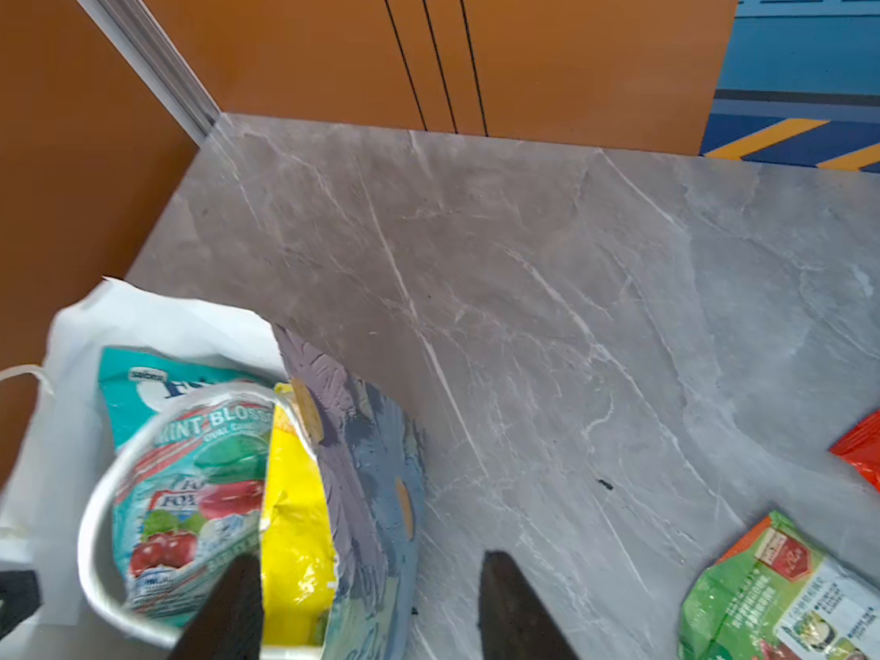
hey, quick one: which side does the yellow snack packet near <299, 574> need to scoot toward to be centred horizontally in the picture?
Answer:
Right
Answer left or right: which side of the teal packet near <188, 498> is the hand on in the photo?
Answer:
Right
